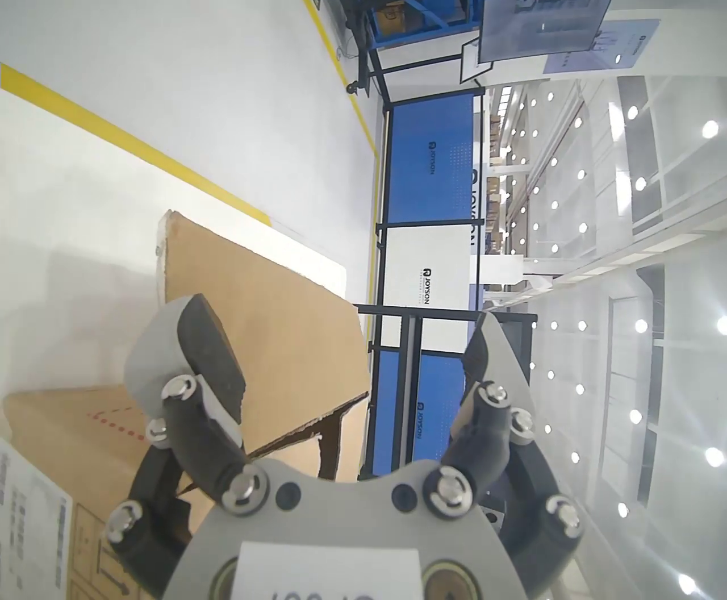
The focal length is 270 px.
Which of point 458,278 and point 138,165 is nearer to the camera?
point 138,165

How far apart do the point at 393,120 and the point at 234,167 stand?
271.7cm

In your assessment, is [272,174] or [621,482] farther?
[621,482]

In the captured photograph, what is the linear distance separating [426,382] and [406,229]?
5.575ft

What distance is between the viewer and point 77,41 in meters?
0.601

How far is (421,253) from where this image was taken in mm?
2985

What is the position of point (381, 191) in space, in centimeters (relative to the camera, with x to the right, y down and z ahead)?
(39.6, -132.7, 315.0)

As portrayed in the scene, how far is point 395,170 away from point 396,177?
0.088 m

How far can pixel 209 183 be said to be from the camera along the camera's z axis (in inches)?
41.52

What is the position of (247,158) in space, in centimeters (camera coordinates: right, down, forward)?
(-46.2, -67.5, 123.2)

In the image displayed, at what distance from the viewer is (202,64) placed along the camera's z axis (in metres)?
0.970

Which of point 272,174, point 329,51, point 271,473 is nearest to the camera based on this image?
point 271,473

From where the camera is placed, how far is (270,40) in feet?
4.261

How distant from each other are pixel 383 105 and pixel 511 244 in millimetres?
3473

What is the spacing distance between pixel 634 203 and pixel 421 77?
3.144 m

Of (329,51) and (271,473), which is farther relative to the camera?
(329,51)

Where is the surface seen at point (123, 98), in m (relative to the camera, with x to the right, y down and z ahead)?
(-0.661, -0.609, 0.737)

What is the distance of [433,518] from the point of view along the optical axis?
5.4 cm

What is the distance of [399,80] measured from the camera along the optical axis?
9.317 ft

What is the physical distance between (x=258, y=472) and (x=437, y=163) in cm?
345.7

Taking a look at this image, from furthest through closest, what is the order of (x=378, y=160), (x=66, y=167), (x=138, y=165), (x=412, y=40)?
(x=378, y=160), (x=412, y=40), (x=138, y=165), (x=66, y=167)

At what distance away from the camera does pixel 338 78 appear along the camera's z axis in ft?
6.689

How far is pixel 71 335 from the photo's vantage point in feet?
0.600
